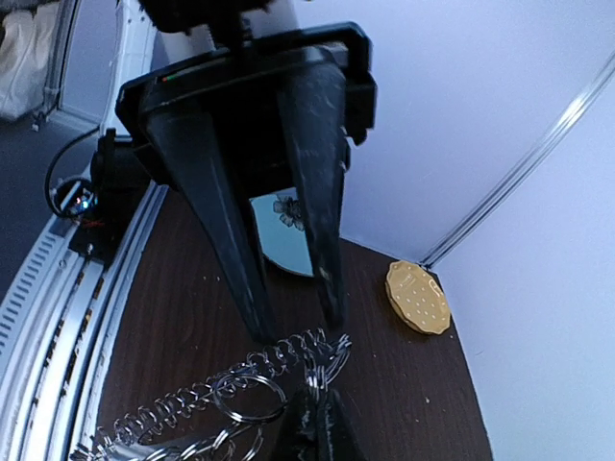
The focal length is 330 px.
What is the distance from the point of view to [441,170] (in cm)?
70.1

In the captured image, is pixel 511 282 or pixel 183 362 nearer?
pixel 183 362

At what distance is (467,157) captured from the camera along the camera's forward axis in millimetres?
675

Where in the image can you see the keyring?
(251, 418)

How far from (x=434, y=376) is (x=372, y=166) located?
1.495 ft

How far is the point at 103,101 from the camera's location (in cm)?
51.8

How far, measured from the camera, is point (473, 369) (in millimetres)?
638

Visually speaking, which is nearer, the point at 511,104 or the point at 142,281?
the point at 142,281

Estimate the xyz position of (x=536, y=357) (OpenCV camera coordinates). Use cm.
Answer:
(45.5, 26.3, 51.5)

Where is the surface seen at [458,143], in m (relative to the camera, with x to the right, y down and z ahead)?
(0.323, -0.185, 0.652)

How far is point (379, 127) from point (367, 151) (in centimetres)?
5.9

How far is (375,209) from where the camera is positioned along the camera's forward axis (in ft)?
2.530

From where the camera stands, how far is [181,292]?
1.413 ft

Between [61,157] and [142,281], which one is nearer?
[142,281]

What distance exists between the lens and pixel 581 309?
0.467m

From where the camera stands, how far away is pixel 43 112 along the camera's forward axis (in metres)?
0.464

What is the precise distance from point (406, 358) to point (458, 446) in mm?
208

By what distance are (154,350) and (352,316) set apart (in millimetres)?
348
